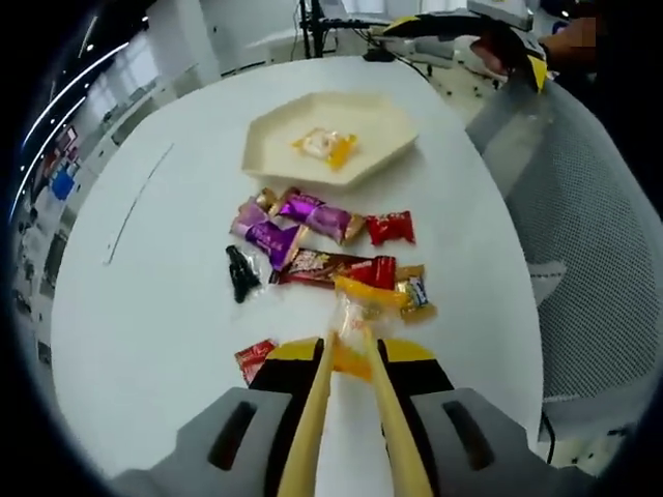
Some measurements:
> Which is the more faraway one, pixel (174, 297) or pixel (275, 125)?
pixel (275, 125)
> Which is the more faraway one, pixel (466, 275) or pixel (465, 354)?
pixel (466, 275)
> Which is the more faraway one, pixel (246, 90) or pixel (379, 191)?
pixel (246, 90)
